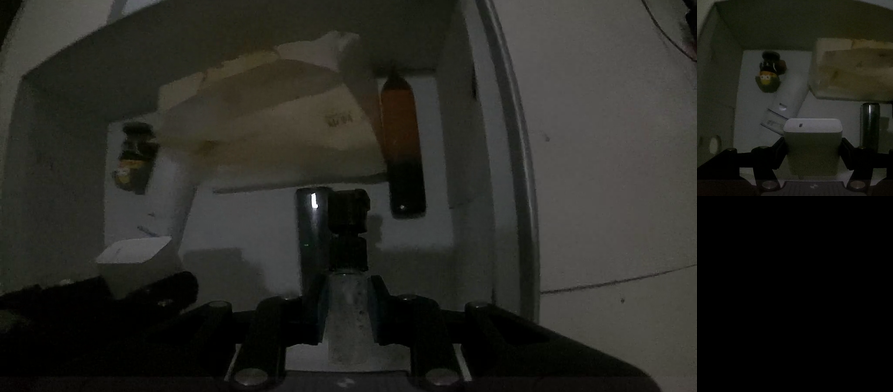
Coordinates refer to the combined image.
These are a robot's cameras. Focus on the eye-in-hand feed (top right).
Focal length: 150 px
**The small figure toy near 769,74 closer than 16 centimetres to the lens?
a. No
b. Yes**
a

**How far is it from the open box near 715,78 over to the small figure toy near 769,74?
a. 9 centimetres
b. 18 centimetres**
a

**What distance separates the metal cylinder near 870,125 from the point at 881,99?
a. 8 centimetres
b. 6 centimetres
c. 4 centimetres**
b

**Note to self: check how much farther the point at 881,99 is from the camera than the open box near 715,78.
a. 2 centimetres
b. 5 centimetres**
b

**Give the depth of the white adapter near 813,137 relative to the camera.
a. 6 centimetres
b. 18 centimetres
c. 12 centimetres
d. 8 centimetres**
c

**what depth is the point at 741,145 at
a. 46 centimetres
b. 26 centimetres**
b

